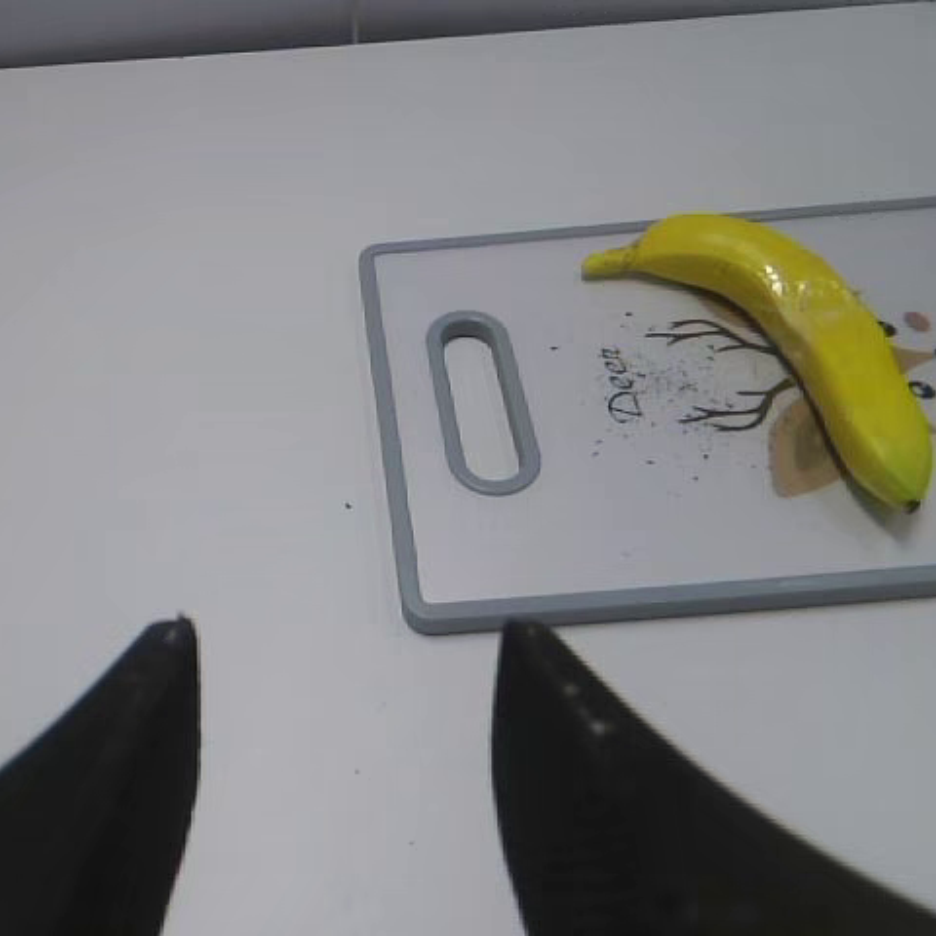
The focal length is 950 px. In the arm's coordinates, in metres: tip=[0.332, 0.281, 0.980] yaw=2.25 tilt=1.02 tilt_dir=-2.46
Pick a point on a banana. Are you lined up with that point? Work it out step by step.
Banana: at (819, 322)
Spot straight below the gripper: below the picture
Error right in the picture: about 0.208 m
Error up in the picture: about 0.253 m
Picture right, in the arm's axes = (cos(yaw), sin(yaw)) = (cos(2.25), sin(2.25)) = (-0.628, 0.778)
Picture up, in the arm's axes = (-sin(yaw), cos(yaw)) = (-0.778, -0.628)
Move = error right * picture right + error up * picture up = 0.208 * (-0.628, 0.778) + 0.253 * (-0.778, -0.628) = (-0.327, 0.003) m
Target = tip + move = (0.332, 0.281) + (-0.327, 0.003) = (0.005, 0.284) m
Distance to move = sqrt((-0.327)^2 + 0.003^2) = 0.327 m
Lined up (within 0.02 m)? 0.327 >= 0.02, so no
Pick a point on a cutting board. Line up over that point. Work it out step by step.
Cutting board: at (667, 486)
Spot straight below the gripper: below the picture
Error right in the picture: about 0.137 m
Error up in the picture: about 0.186 m
Picture right, in the arm's axes = (cos(yaw), sin(yaw)) = (cos(2.25), sin(2.25)) = (-0.628, 0.778)
Picture up, in the arm's axes = (-sin(yaw), cos(yaw)) = (-0.778, -0.628)
Move = error right * picture right + error up * picture up = 0.137 * (-0.628, 0.778) + 0.186 * (-0.778, -0.628) = (-0.231, -0.010) m
Target = tip + move = (0.332, 0.281) + (-0.231, -0.010) = (0.101, 0.271) m
Distance to move = sqrt((-0.231)^2 + (-0.010)^2) = 0.231 m
Lined up before the move (within 0.02 m)? 0.231 >= 0.02, so no
